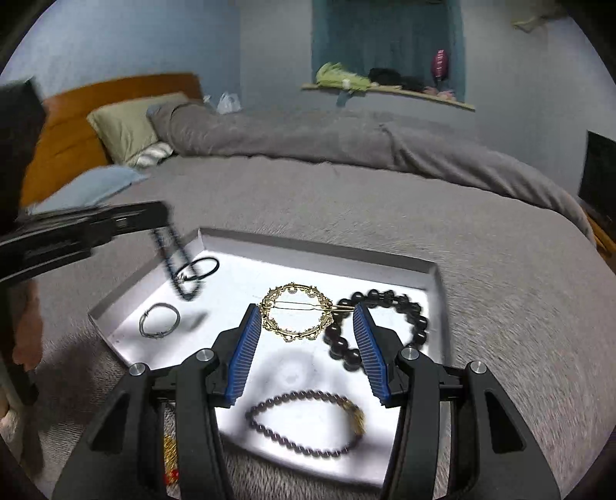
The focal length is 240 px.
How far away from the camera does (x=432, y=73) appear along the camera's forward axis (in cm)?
174.4

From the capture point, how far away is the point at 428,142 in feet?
1.80

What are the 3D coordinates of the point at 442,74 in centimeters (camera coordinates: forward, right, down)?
(163.8, 145.3, -187.3)

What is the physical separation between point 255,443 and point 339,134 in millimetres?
728

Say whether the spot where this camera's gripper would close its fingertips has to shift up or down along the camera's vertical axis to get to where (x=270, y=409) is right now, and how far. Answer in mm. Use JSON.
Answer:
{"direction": "down", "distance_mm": 68}

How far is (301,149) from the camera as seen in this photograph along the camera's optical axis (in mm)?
672

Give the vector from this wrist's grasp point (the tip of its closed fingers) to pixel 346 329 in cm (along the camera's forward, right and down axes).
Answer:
(5.8, 3.3, 2.7)

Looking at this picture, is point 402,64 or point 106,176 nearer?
point 106,176

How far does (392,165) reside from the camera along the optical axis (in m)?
0.58

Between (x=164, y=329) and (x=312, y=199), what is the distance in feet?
1.08

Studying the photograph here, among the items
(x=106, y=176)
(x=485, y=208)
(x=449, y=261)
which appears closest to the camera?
(x=449, y=261)

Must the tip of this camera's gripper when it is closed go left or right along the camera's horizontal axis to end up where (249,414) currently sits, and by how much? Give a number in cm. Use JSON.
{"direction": "left", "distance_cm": 3.8}

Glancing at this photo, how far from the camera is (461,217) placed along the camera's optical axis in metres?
0.36

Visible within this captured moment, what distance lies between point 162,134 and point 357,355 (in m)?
1.20

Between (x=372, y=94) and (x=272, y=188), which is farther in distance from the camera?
(x=372, y=94)

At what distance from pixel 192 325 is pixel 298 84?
2310mm

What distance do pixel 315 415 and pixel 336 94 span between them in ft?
7.48

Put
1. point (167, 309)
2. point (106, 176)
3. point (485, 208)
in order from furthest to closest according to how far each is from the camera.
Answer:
point (106, 176), point (485, 208), point (167, 309)

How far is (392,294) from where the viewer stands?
20.1cm

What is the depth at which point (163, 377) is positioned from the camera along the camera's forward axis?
64 millimetres

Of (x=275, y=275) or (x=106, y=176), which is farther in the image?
(x=106, y=176)

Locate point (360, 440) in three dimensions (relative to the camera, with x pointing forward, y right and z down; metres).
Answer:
(0.110, 0.034, 0.115)

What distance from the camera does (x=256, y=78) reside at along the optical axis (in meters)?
1.85

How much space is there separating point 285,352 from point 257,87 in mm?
2487

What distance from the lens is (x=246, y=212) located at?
397 millimetres

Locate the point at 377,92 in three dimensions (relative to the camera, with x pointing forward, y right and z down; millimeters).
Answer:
(1684, 650, -1429)

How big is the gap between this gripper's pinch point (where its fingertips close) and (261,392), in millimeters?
70
